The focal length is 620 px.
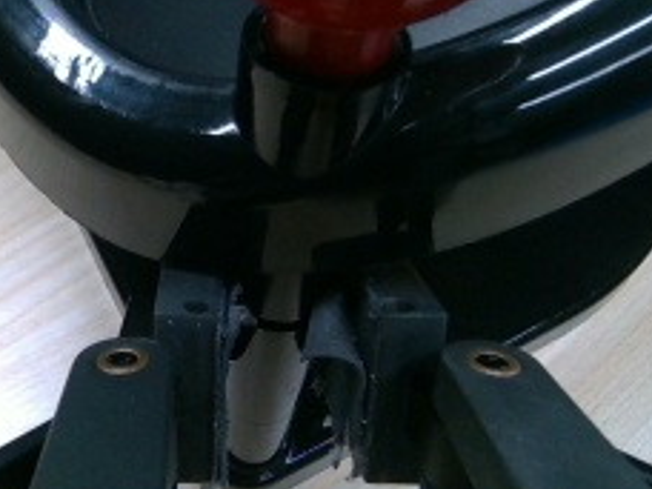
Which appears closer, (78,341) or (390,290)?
(390,290)

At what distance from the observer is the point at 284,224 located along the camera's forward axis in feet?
0.246

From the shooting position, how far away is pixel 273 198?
0.071m

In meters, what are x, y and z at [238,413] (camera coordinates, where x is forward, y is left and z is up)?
(0.105, 0.015, -0.029)

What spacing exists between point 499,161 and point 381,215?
0.014 meters

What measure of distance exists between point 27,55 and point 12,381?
110 millimetres

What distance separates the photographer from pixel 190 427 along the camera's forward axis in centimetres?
7.9

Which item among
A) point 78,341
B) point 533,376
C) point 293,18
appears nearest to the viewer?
point 293,18

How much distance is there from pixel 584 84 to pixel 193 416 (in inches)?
2.30

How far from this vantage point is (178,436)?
79 mm

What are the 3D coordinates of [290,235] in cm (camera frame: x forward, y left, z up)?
(7.7, 0.5, 0.1)

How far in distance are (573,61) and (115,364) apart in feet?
0.193

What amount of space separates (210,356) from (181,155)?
0.083 feet

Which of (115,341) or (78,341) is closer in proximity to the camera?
(115,341)

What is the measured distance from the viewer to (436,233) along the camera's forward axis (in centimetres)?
7.9

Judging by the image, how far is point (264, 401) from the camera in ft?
0.326

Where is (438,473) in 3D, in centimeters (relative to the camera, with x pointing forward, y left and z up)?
(7.6, -1.3, -2.7)

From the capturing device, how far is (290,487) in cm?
14.7

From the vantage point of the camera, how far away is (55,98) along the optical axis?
70mm

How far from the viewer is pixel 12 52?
0.236 feet

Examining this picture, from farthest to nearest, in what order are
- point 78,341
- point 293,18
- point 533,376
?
point 78,341
point 533,376
point 293,18

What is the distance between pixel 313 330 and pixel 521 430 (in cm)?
3.0
